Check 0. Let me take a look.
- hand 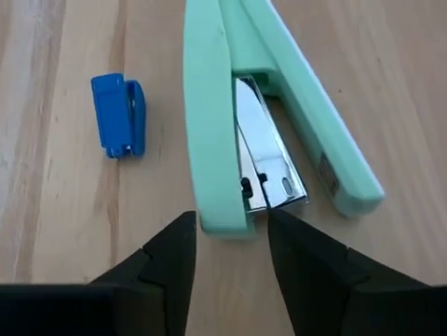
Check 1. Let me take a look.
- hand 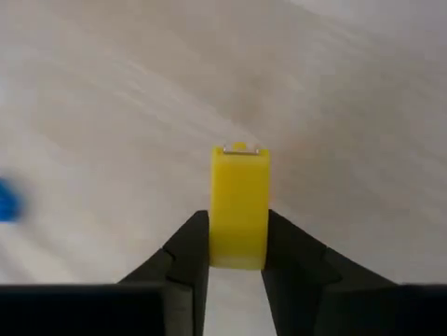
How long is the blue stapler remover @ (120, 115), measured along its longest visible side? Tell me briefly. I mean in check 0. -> Best guess, 3.9 cm.
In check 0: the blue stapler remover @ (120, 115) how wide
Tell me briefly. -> I'd say 2.6 cm.
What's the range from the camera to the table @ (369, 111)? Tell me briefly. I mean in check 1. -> The depth is 10.5 cm.
